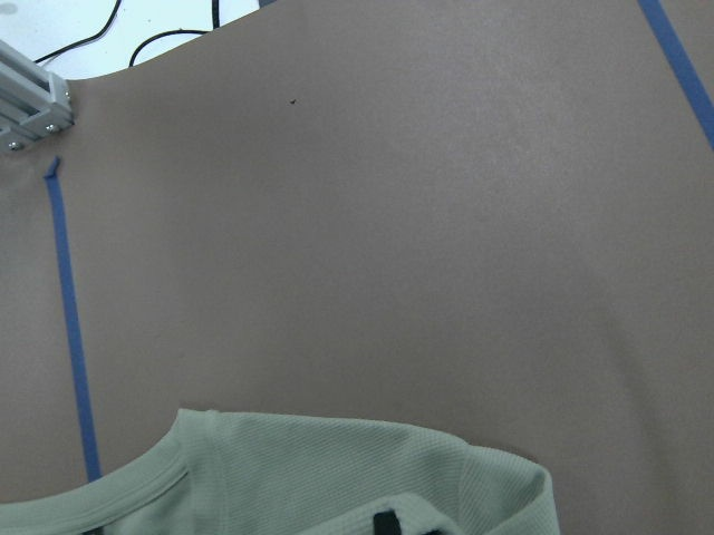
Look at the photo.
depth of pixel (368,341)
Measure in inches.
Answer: 11.6 in
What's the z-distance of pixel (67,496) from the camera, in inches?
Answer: 12.5 in
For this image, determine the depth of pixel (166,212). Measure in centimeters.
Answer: 34.4 cm
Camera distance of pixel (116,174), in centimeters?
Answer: 36.1 cm
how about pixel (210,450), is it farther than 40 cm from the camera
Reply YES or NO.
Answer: NO
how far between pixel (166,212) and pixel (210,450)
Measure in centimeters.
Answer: 15.6 cm
